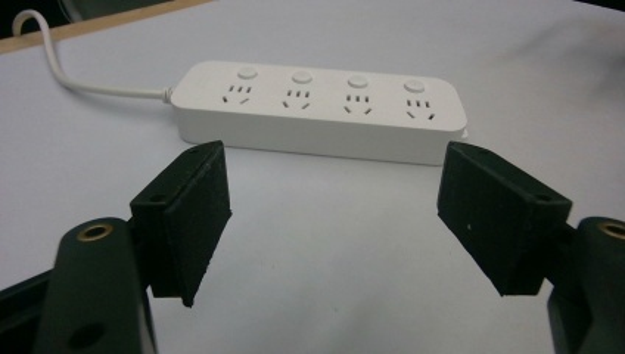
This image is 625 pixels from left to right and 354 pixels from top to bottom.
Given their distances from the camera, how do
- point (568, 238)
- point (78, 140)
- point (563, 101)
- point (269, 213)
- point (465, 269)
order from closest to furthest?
1. point (568, 238)
2. point (465, 269)
3. point (269, 213)
4. point (78, 140)
5. point (563, 101)

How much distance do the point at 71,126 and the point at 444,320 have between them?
0.933 feet

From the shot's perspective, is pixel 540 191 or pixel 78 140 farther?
pixel 78 140

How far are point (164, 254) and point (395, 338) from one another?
0.365 ft

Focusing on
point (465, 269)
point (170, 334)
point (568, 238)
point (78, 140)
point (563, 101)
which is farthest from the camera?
point (563, 101)

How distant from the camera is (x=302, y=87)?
9.20 inches

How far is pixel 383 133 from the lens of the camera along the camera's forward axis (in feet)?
0.685

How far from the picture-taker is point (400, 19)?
42.0 cm

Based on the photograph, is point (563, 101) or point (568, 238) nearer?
point (568, 238)

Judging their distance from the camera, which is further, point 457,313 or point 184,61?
point 184,61

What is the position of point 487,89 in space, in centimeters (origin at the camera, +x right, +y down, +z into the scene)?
(16.5, -8.2, 29.7)

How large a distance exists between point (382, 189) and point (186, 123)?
0.140 meters

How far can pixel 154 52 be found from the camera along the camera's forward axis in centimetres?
33.3

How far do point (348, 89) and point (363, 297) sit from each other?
14.6 centimetres

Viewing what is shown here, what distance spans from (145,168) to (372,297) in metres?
0.164

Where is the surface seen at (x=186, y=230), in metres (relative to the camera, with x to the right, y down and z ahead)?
(-0.031, 0.013, 0.079)

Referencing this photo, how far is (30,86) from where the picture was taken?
0.919ft

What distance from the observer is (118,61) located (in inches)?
12.55

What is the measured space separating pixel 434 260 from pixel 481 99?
184mm

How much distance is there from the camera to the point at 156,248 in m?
0.074

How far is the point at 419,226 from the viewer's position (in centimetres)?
18.4

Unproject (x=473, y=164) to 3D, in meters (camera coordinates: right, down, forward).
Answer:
(0.047, -0.003, 0.091)

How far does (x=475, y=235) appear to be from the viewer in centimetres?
9.2
